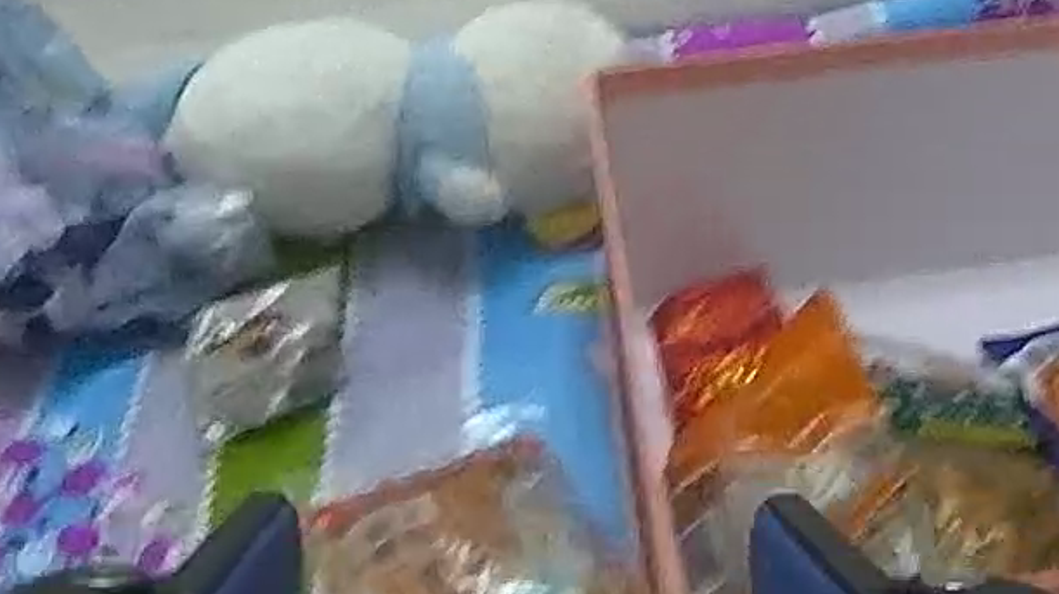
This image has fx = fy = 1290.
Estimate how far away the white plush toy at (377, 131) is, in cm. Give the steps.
Real size ≈ 9.6 cm
Endpoints: (369, 24), (385, 216)
Size in pixels = √((385 − 369)² + (216 − 24)²) = 193 px
Depth = focal length × real size ÷ size in pixels = 1290 × 9.6 ÷ 193 = 64.2 cm
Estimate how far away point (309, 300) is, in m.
0.57
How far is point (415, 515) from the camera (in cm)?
46.8
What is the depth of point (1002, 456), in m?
0.43
